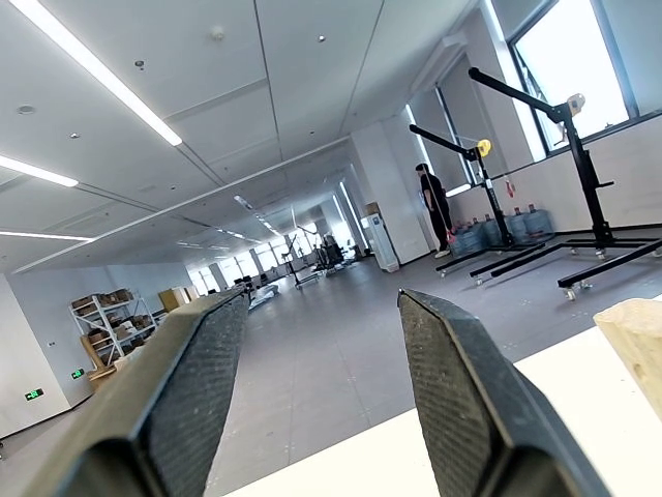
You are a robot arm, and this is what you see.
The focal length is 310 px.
<question>Please determine how far apart the surface at (588,445) and the surface at (403,434) are. A rough figure will do.</question>
<answer>~0.21 m</answer>
<question>How far away from the viewer does the surface at (403,434) sit? A rough figure will do.</question>
<answer>~0.44 m</answer>
<question>Guess how far the surface at (183,343) is from the lens. A rough figure will do.</question>
<answer>~0.06 m</answer>
<question>Work out how far the surface at (641,438) is from the surface at (181,434). A rough figure will do.</question>
<answer>~0.43 m</answer>
<question>Seen from the camera, which is farther off, the surface at (588,445) or the surface at (424,350)?</question>
<answer>the surface at (588,445)</answer>
